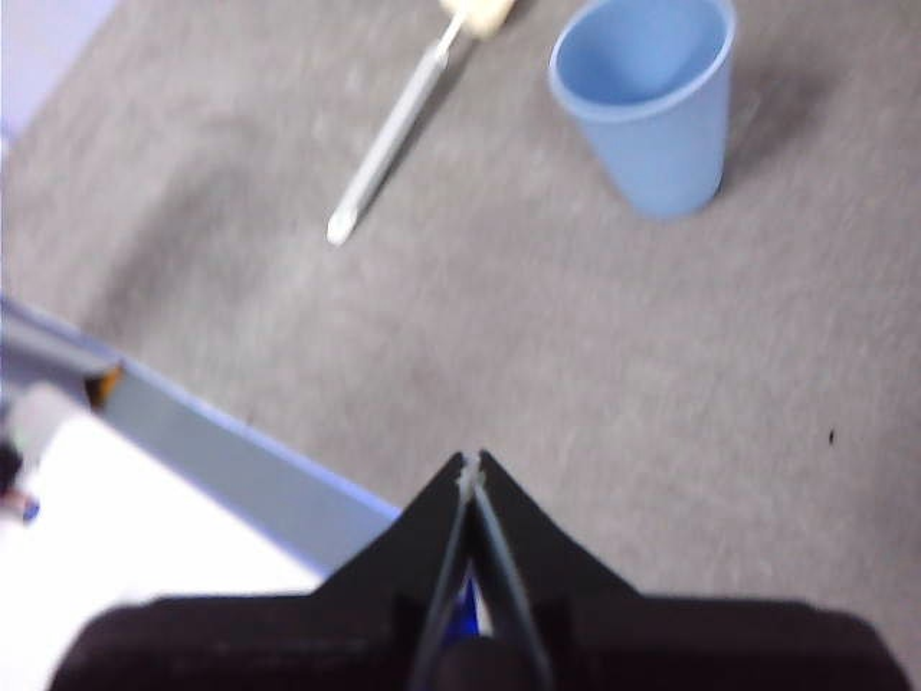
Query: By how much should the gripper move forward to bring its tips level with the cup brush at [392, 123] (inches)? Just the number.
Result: 15.8
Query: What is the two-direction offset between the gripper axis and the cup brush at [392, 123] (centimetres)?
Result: 5.9 to the left; 5.0 up
